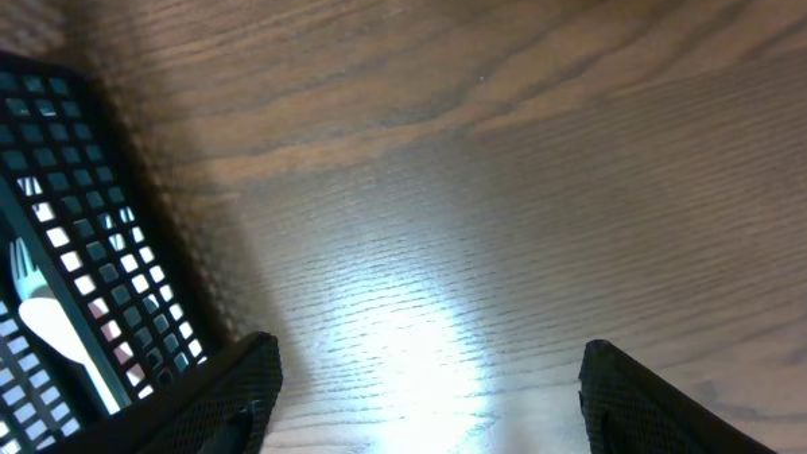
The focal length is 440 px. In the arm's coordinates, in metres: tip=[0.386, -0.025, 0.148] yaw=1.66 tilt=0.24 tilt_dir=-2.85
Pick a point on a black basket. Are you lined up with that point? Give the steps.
Black basket: pixel (85, 224)
Where the gripper would land: (442, 216)
Gap right in the image ≈ -0.174 m
Gap up in the image ≈ 0.003 m
Image right, in the arm's axes = (cos(yaw), sin(yaw)) = (cos(1.66), sin(1.66)) = (-0.089, 0.996)
Image up, in the arm's axes = (-sin(yaw), cos(yaw)) = (-0.996, -0.089)
Move = gap right · image right + gap up · image up = -0.174 · (-0.089, 0.996) + 0.003 · (-0.996, -0.089) = (0.012, -0.174) m
Target = tip + move = (0.386, -0.025) + (0.012, -0.174) = (0.398, -0.199) m
Distance to move = √(0.012² + (-0.174)²) = 0.174 m
Lined up (within 0.02 m)? 0.174 ≥ 0.02, so no
